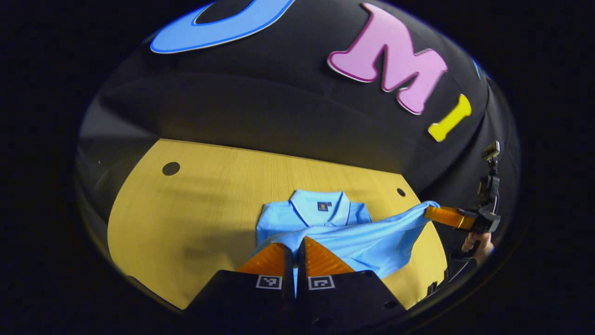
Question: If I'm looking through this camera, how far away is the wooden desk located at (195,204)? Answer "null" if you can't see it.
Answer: 26.1 centimetres.

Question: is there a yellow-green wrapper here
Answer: No.

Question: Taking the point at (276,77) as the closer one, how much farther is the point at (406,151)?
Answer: 28.2 centimetres.

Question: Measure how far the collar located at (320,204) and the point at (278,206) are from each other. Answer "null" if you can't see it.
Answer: 10.9 centimetres.

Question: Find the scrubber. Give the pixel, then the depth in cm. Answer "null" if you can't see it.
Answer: null

